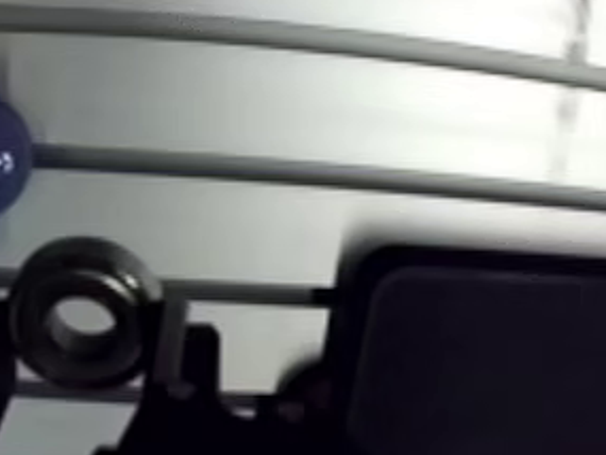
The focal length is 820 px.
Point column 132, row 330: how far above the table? around 13.0 centimetres
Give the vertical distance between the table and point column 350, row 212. around 0.0 centimetres
